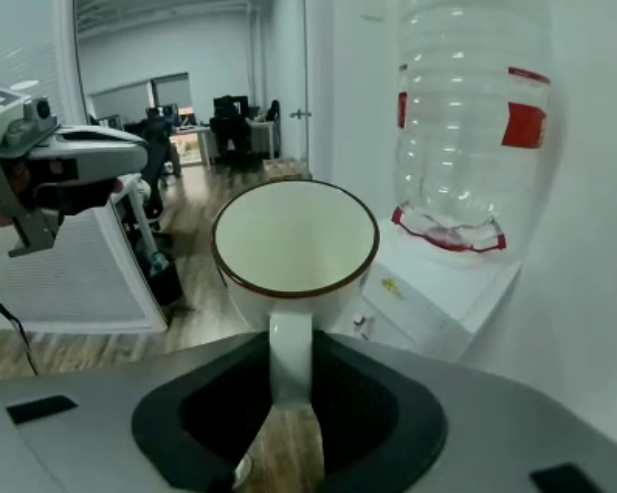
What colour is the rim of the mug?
Dark reddish-brown
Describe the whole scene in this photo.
A gripper holds a white mug with a dark rim by its handle, close to the camera. To the right, a large clear plastic bottle with red labels sits upside down on a white unit. Behind them is an office with desks, dark chairs and a wooden-looking floor, and part of another robotic device shows at the left.
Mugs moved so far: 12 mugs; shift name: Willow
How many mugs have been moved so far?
12 mugs
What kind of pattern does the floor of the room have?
Wood-grain planks
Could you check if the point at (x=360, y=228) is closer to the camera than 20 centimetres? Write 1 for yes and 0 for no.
1
